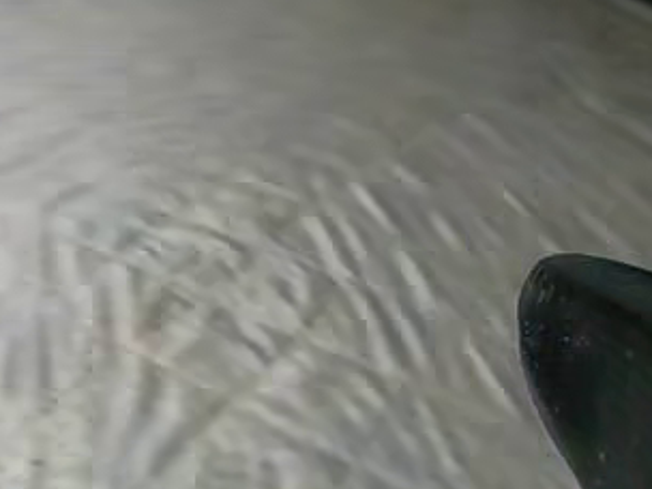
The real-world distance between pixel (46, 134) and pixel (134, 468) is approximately 0.500 metres.
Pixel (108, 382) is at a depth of 0.631 metres.
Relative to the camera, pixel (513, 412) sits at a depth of 0.664 metres.
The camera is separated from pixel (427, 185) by 0.945 metres.
